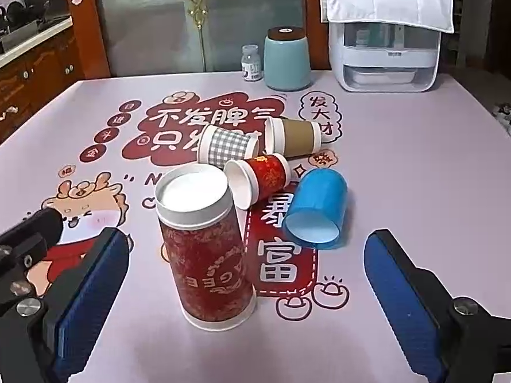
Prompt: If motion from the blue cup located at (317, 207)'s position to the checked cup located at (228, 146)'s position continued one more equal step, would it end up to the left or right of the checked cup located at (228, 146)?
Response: left

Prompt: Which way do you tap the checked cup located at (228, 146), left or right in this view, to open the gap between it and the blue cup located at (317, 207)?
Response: left

